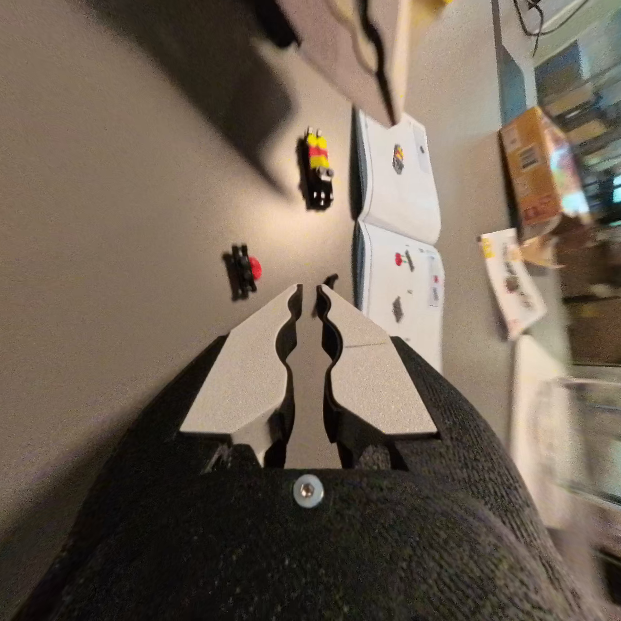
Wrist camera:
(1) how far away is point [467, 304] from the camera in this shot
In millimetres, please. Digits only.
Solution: 295
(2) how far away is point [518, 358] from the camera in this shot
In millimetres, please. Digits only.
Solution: 342
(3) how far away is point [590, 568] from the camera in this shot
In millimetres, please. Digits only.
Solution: 397
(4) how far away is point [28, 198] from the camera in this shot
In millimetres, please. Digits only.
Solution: 111
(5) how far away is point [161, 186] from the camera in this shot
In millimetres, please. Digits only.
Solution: 139
